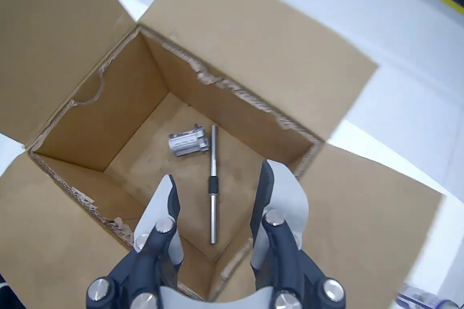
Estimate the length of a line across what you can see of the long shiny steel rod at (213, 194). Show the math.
Physical size ≈ 22.5 cm
Opposite edges: (213, 125), (213, 244)
Size in pixels = 244 - 125 = 119 px
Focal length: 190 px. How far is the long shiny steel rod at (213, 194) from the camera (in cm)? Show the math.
Distance from the camera = focal length × physical size / size in pixels = 190 × 22.5 / 119 = 35.9 cm
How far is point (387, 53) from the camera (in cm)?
114.5
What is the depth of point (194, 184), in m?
0.38
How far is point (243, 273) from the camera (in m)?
0.20
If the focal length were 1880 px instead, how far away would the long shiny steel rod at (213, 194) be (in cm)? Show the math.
Distance from the camera = focal length × physical size / size in pixels = 1880 × 22.5 / 119 = 355.5 cm
